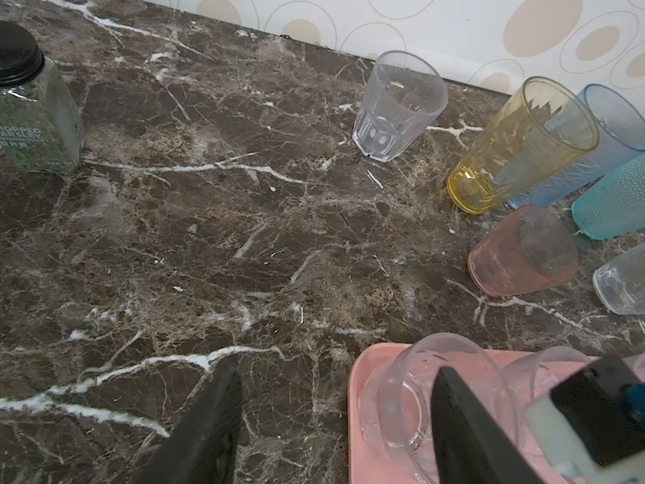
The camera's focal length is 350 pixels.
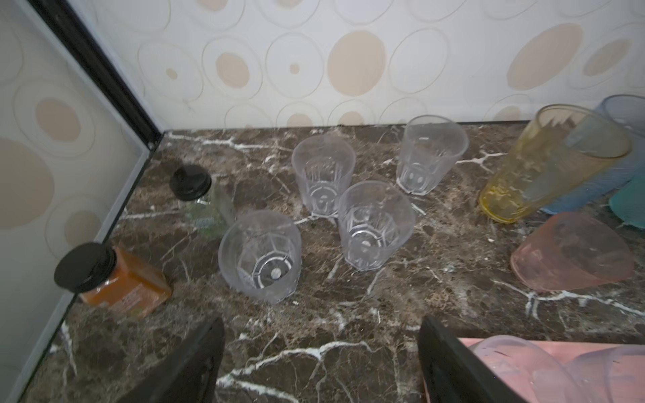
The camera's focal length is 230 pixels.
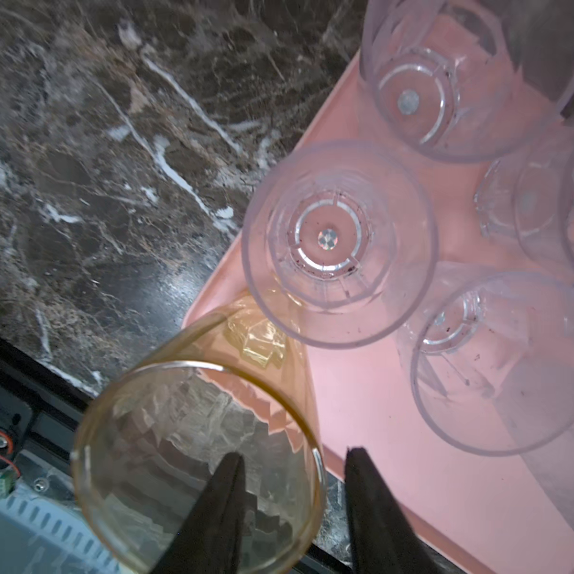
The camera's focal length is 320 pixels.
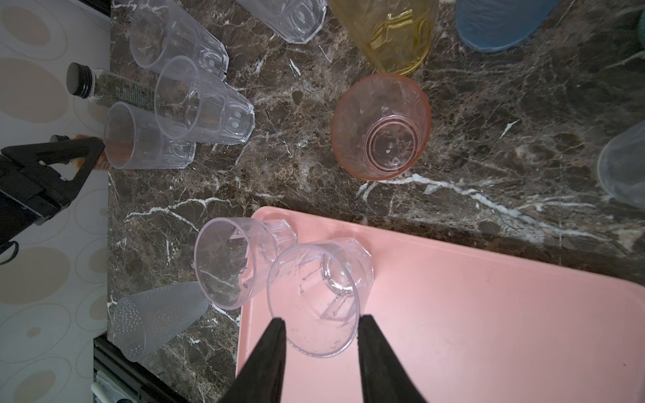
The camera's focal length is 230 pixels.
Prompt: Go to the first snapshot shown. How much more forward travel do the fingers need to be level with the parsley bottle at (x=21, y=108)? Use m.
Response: 0.172 m

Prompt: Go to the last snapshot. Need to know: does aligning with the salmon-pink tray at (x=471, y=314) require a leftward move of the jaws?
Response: nope

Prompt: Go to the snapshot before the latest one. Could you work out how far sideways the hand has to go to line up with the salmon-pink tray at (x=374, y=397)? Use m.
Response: 0.063 m right

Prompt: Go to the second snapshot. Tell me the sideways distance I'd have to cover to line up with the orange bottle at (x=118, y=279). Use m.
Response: 0.197 m left

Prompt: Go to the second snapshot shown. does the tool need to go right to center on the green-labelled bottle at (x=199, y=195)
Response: nope

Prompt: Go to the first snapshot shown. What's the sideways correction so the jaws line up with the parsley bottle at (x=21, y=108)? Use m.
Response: 0.207 m left

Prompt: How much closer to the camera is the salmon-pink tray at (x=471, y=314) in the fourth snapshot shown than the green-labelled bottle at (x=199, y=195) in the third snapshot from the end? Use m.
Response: 0.052 m

